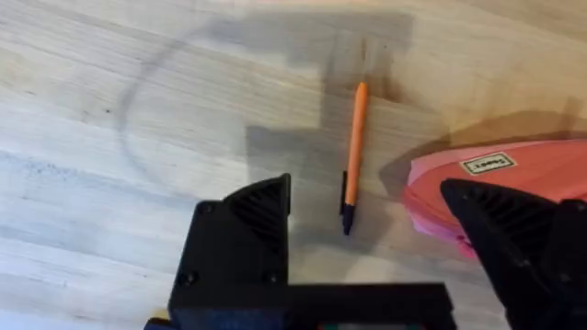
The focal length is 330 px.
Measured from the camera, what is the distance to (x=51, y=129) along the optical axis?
0.312m

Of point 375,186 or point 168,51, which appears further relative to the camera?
point 375,186

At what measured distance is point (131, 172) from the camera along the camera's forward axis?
321 millimetres

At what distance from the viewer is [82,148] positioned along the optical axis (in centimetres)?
31.6

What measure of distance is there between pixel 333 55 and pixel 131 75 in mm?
183

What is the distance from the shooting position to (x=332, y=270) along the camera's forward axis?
342 millimetres

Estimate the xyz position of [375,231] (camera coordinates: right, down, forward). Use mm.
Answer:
(82, 66, 333)

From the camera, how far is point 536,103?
0.309 meters

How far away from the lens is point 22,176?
12.63 inches

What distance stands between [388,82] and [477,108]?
0.282 feet

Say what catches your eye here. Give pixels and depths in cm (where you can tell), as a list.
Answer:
- orange pen (353, 151): 31.2 cm
- bag (514, 179)

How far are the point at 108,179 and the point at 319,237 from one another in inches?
8.41

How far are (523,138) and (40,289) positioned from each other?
50.4cm

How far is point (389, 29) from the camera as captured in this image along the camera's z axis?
0.975ft

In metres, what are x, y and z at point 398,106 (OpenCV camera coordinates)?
(0.097, -0.054, 0.310)

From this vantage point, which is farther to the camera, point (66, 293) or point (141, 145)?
point (66, 293)

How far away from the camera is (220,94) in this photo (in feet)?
1.005
